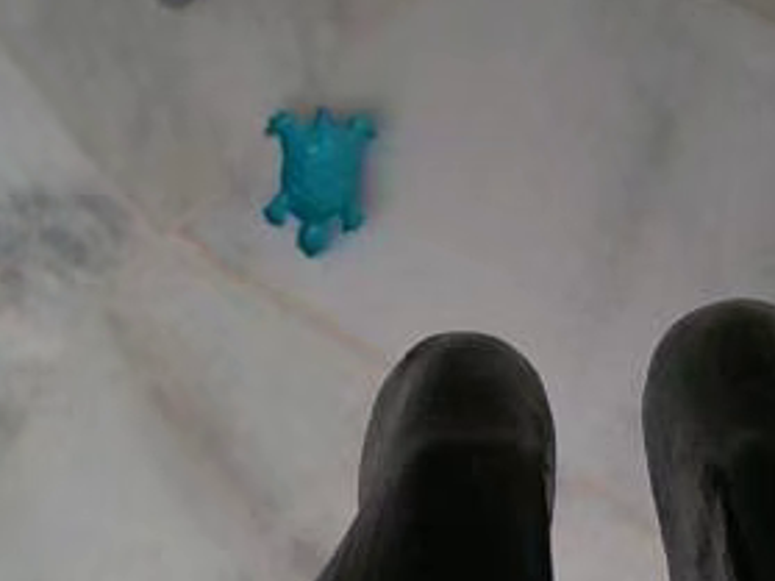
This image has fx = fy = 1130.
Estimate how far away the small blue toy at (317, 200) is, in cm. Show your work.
True size ~ 9.3 cm
Edges: (316, 257), (321, 107)
Apparent size = sqrt((321 - 316)**2 + (257 - 107)**2) = 150 px
Distance = focal length * true size / apparent size = 1130 * 9.3 / 150 = 70.1 cm
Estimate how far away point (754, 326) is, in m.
0.095
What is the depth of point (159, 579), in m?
0.744
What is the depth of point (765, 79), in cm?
65.9
